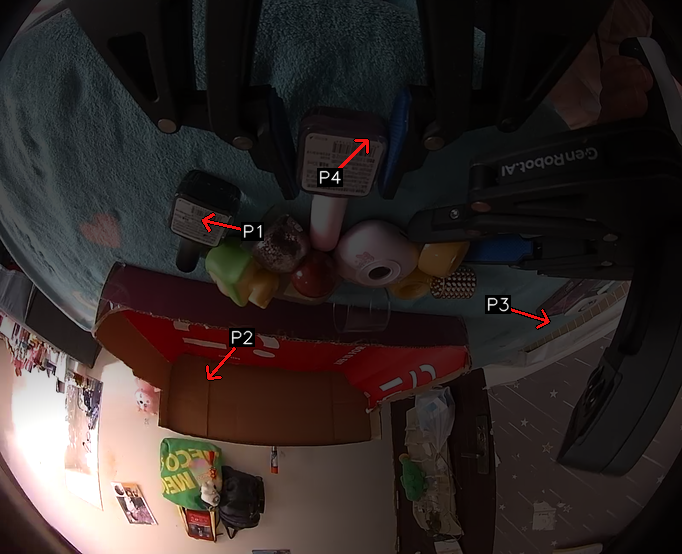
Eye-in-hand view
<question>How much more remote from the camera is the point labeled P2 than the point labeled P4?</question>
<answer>26.7 cm.</answer>
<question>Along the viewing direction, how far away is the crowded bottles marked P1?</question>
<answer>Close to 11.8 cm.</answer>
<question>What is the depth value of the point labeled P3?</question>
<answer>Roughly 34.8 cm.</answer>
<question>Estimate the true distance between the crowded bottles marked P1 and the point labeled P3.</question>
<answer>~51.6 cm</answer>
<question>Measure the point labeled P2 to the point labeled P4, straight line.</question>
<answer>It's about 42.2 cm.</answer>
